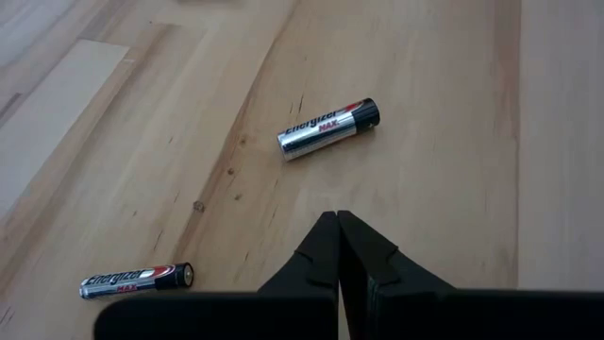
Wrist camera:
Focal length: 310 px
width of the black-and-silver battery near (343, 123)? Report lengths in cm.
About 1.4 cm.
How long is the black-and-silver battery near (343, 123)? Report lengths in cm.
About 5.0 cm.
